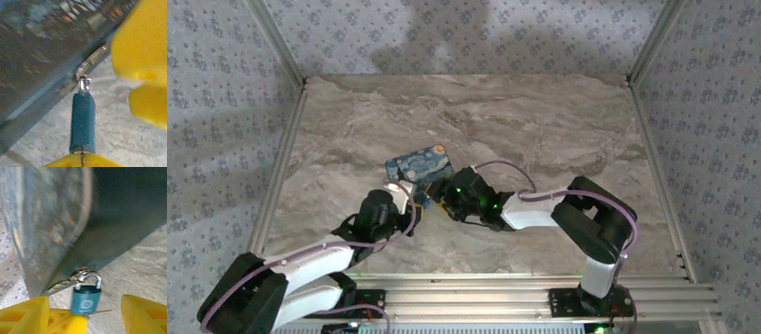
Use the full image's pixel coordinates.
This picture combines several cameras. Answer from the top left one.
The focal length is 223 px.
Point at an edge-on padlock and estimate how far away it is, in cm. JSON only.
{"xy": [81, 120], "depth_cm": 10.1}
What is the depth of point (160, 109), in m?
0.10
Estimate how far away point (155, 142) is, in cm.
15.7
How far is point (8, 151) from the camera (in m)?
0.13
